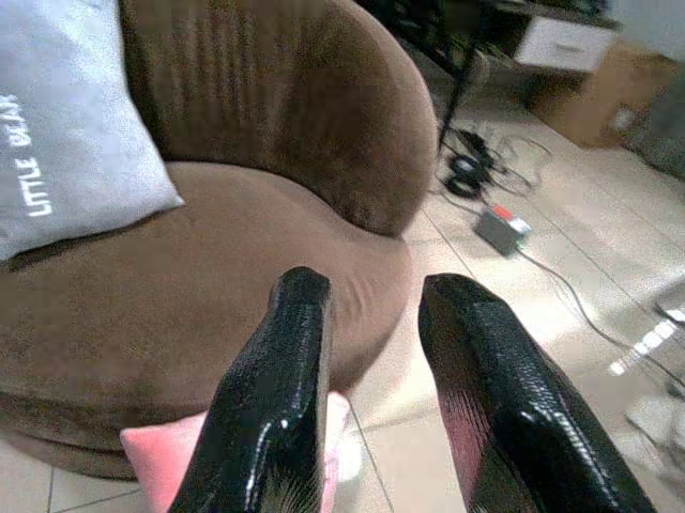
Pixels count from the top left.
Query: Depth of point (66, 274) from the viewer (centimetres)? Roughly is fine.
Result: 55 cm
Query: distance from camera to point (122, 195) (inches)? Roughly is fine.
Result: 23 in
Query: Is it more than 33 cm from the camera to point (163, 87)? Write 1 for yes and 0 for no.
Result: 1
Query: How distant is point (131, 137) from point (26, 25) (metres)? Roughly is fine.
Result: 0.16 m
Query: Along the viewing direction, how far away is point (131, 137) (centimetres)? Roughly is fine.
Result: 60 cm
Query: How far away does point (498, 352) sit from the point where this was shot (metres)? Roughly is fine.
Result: 0.07 m
